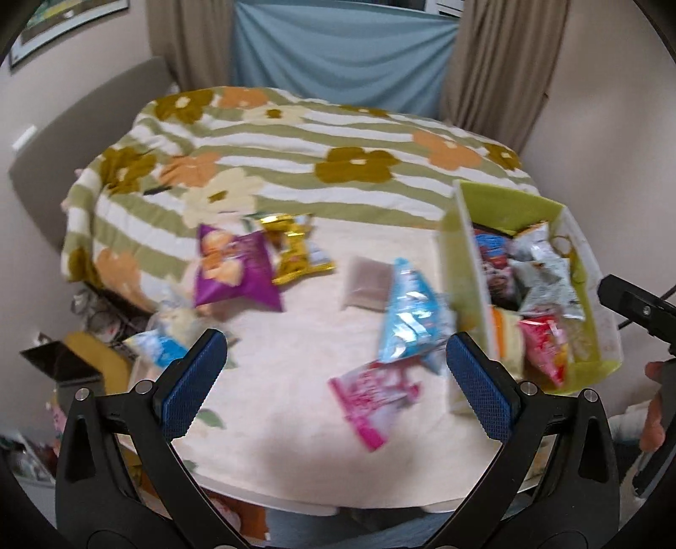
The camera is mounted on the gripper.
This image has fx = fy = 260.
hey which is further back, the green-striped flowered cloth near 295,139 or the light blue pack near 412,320 The green-striped flowered cloth.
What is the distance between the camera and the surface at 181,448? ~21.3 cm.
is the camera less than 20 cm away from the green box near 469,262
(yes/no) No.
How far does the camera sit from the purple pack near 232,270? ~29.4 cm.
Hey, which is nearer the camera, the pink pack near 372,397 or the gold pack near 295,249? The pink pack.
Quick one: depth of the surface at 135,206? ~65.6 cm.
